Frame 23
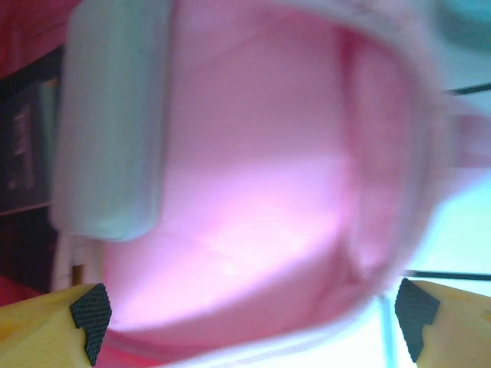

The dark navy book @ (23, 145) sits twenty-three centimetres from the camera.
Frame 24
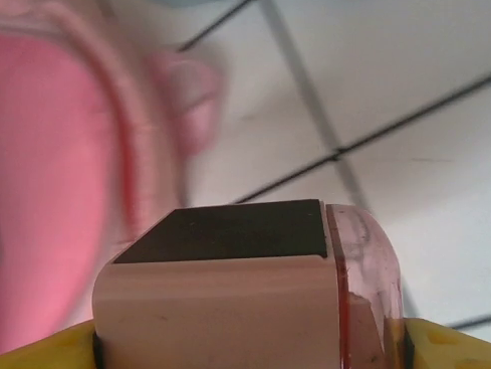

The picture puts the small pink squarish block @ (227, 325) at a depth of seven centimetres.
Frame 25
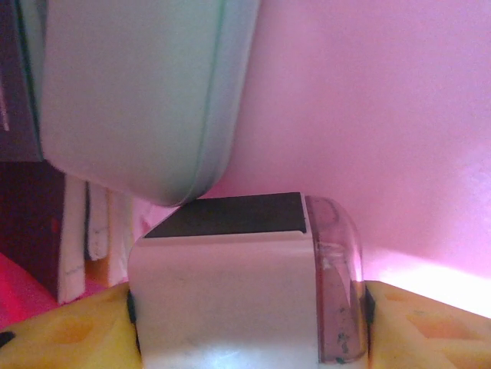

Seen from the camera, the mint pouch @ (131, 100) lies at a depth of ten centimetres.
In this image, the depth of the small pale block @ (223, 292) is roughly seven centimetres.
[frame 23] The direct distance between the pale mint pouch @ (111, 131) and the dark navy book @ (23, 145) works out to ten centimetres.
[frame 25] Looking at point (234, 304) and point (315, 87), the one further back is point (315, 87).
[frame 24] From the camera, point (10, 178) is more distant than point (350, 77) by eight centimetres.
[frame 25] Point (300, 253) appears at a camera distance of seven centimetres.
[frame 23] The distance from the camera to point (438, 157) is sixteen centimetres.
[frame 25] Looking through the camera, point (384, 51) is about eleven centimetres away.
